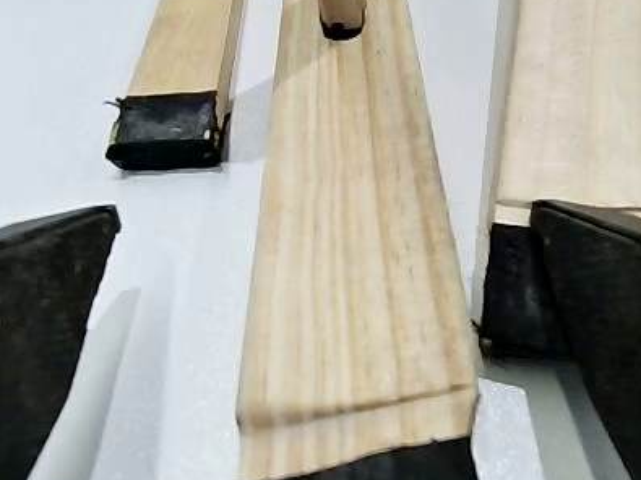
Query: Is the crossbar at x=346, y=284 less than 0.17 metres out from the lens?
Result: yes
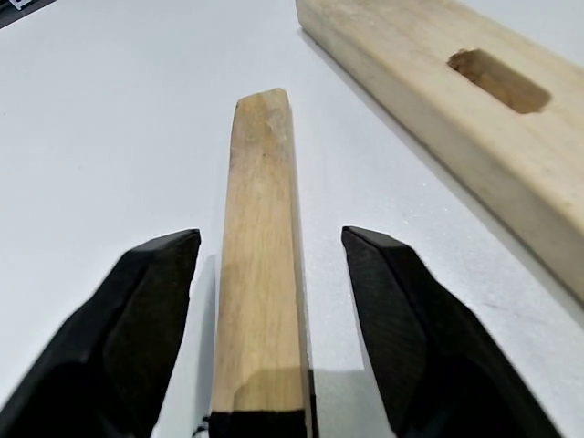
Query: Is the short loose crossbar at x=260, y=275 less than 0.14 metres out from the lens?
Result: yes
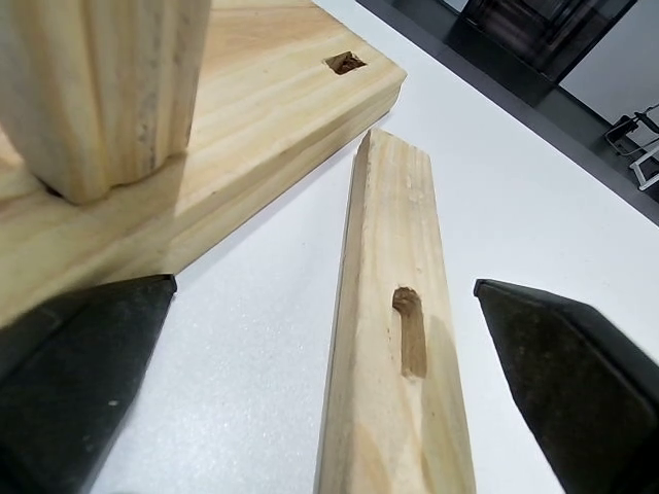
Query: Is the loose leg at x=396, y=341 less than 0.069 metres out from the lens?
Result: no
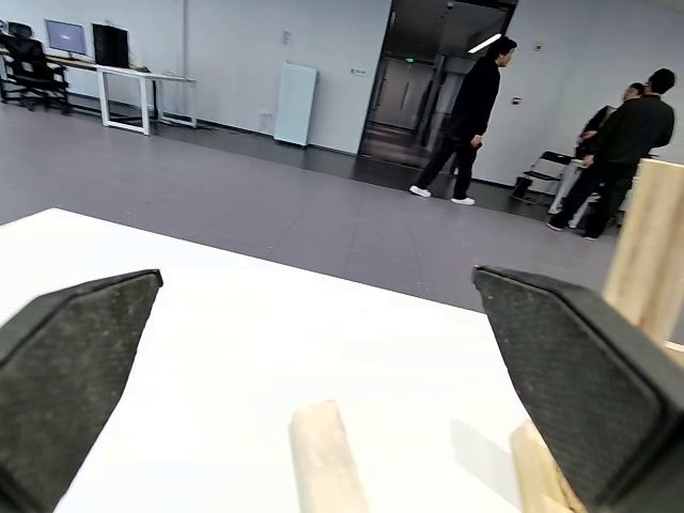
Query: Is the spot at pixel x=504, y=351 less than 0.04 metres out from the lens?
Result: no
